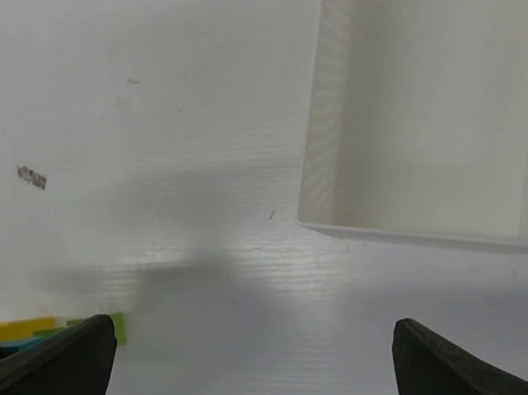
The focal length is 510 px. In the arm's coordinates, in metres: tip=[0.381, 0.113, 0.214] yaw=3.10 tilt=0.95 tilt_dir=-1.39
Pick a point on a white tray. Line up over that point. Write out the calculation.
White tray: at (446, 89)
Going straight down, the gripper lands at: (351, 304)
Error right in the image ≈ 0.061 m
Error up in the image ≈ 0.138 m
Image right, in the arm's axes = (cos(yaw), sin(yaw)) = (cos(3.10), sin(3.10)) = (-0.999, 0.042)
Image up, in the arm's axes = (-sin(yaw), cos(yaw)) = (-0.042, -0.999)
Move = error right · image right + error up · image up = 0.061 · (-0.999, 0.042) + 0.138 · (-0.042, -0.999) = (-0.067, -0.135) m
Goal = tip + move = (0.381, 0.113) + (-0.067, -0.135) = (0.314, -0.022) m
Distance to move = √((-0.067)² + (-0.135)²) = 0.151 m
Lined up before the move (within 0.02 m)? 0.151 ≥ 0.02, so no
